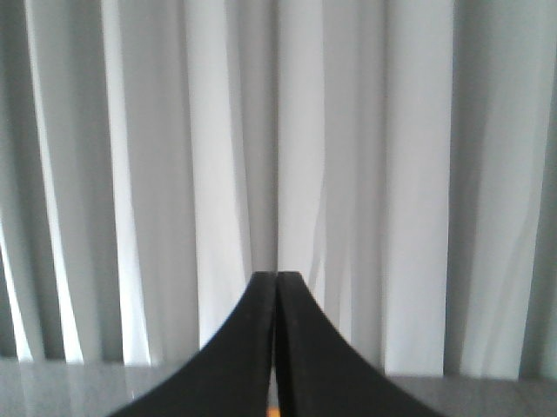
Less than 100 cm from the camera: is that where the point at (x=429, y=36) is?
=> Yes.
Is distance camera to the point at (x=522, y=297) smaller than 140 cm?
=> Yes.
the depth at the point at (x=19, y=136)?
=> 71.5 cm.
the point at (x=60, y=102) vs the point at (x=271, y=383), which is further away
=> The point at (x=60, y=102).
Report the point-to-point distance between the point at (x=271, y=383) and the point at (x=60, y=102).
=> 70.5 cm.
